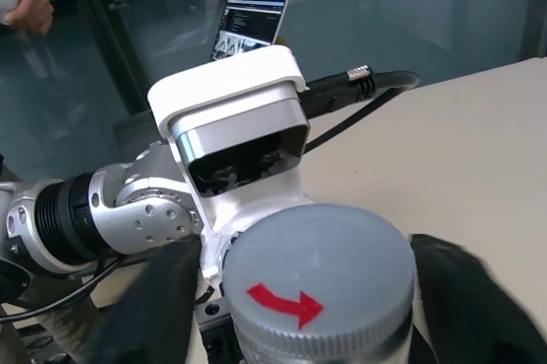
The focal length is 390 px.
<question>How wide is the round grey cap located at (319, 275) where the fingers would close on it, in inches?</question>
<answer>approximately 2.0 inches</answer>
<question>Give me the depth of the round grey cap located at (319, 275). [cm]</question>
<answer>approximately 10.5 centimetres</answer>
